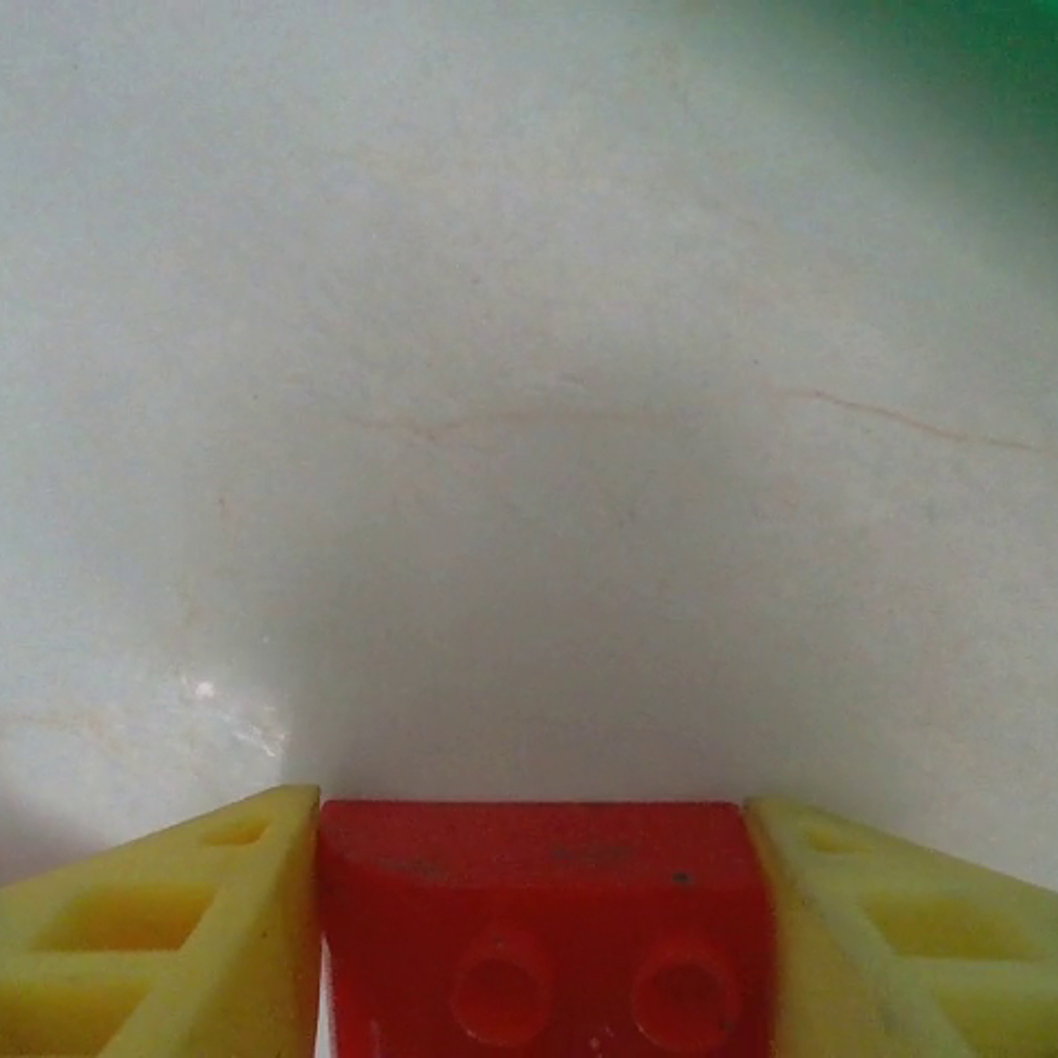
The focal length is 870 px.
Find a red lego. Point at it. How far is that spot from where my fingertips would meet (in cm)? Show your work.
Where the fingertips would meet: at (539, 838), depth ≈ 9.4 cm
Red lego: at (534, 931), depth ≈ 8.0 cm
Forward = object depth − fingertip depth = 8.0 − 9.4 = -1.4 cm
Right of the fingertips ≈ -0.1 cm
Down from the fingertips ≈ 0.4 cm
Distance = √(forward² + right² + down²) = √((-1.4)² + (-0.1)² + 0.4²) = 1.5 cm
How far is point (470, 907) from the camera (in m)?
0.080
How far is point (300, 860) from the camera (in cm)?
8.1
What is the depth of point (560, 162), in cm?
9.1
